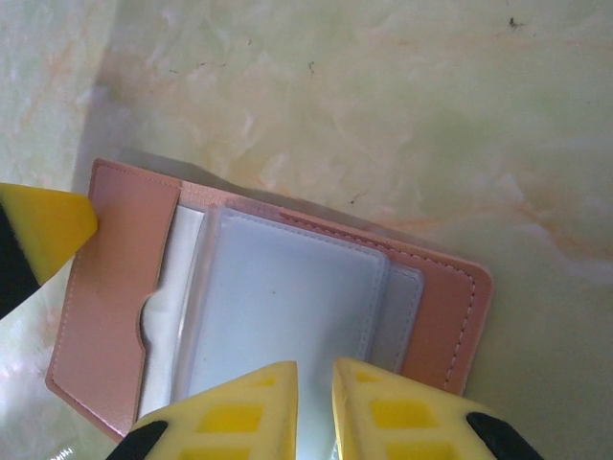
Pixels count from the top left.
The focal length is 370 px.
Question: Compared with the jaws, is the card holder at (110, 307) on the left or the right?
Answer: Left

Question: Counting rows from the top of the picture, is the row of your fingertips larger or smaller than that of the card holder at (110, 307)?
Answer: Larger

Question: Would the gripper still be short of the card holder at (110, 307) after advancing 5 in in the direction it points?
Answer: Nope

